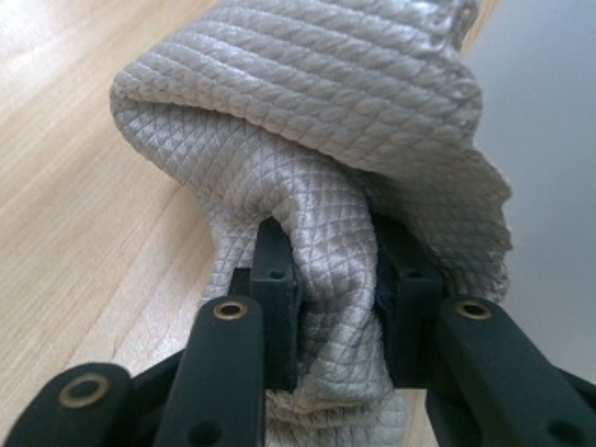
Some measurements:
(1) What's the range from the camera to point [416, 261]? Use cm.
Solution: 8.2 cm
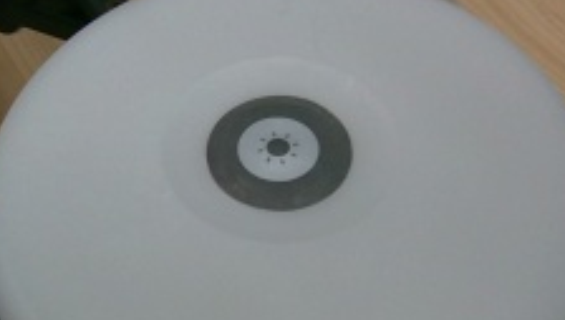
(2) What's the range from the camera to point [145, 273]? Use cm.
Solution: 5.9 cm
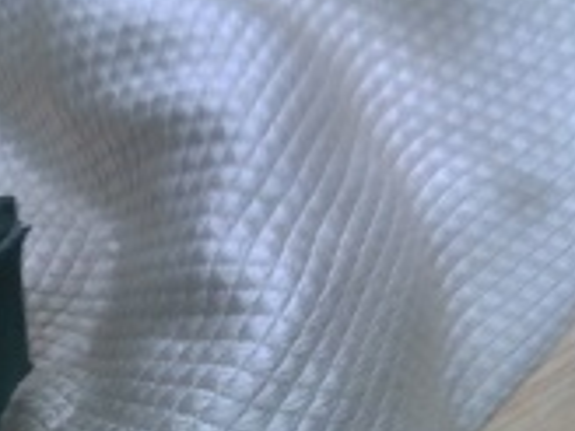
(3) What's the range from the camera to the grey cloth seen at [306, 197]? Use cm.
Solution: 9.5 cm
